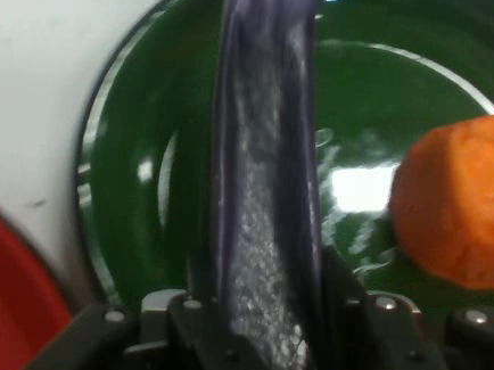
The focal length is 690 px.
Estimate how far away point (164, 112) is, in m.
0.30
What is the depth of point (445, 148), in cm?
25.3
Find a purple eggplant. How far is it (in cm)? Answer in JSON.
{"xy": [265, 207], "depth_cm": 16.9}
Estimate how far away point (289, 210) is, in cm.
16.9
